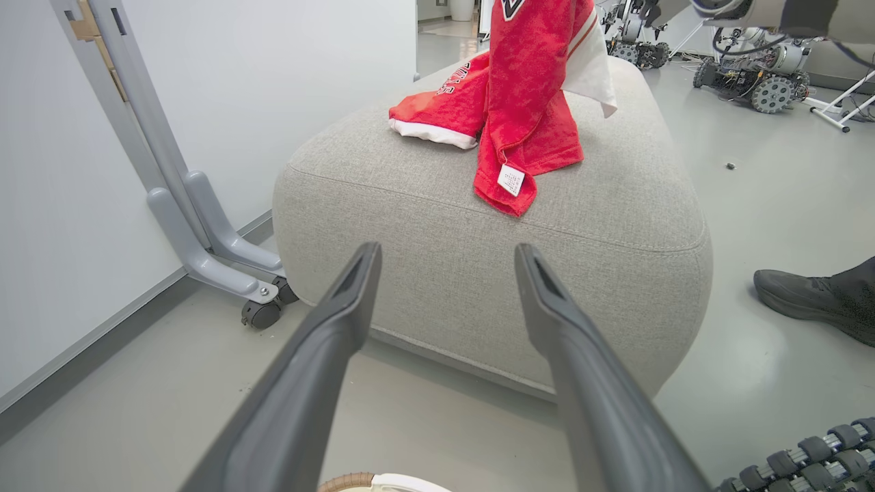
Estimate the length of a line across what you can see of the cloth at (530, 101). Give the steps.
Real size ≈ 17.3 cm
Endpoints: (482, 54), (583, 153)
Apparent size = √((583 − 482)² + (153 − 54)²) = 141 px
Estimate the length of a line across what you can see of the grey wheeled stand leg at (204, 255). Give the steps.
Real size ≈ 29.8 cm
Endpoints: (149, 207), (277, 319)
Apparent size = √((277 − 149)² + (319 − 207)²) = 170 px
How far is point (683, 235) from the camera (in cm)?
33.5
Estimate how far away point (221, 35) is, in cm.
60.3
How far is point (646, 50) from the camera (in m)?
2.470
